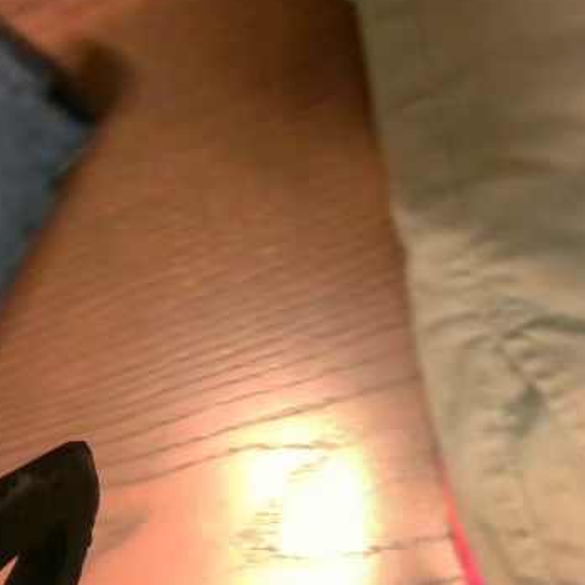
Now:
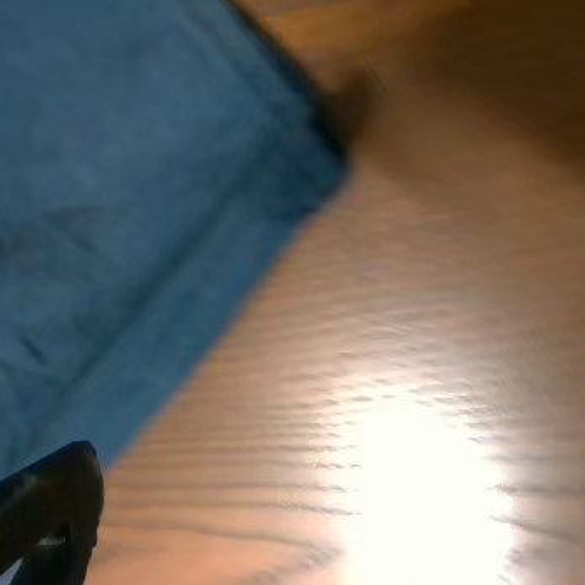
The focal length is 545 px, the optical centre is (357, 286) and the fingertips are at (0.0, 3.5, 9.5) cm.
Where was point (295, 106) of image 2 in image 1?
[33, 84]
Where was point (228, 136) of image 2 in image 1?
out of view
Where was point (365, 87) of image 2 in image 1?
[107, 59]
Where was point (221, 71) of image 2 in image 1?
out of view
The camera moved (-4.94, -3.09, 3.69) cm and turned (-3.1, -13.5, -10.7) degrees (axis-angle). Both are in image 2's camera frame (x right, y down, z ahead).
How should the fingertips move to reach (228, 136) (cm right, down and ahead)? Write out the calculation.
Match in image 1: out of view, so can't triangulate
Depth by eye ~ 19.3 cm
Right of the camera = (x - centre x) * depth / focal length = (228 - 357) * 19.3 / 545 = -4.6 cm
Down from the camera = (y - centre y) * depth / focal length = (136 - 286) * 19.3 / 545 = -5.3 cm
From the fingertips = (right, down, depth) - fingertips = (-4.6, -5.3, 19.3) - (0.0, 3.5, 9.5) = (-4.6, -8.8, 9.8) cm
Between the fingers? no
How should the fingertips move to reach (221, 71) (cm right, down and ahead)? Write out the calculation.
Match in image 1: out of view, so can't triangulate
Depth by eye ~ 18.9 cm
Right of the camera = (x - centre x) * depth / focal length = (221 - 357) * 18.9 / 545 = -4.7 cm
Down from the camera = (y - centre y) * depth / focal length = (71 - 286) * 18.9 / 545 = -7.5 cm
From the fingertips = (right, down, depth) - fingertips = (-4.7, -7.5, 18.9) - (0.0, 3.5, 9.5) = (-4.7, -11.0, 9.4) cm
Between the fingers? no
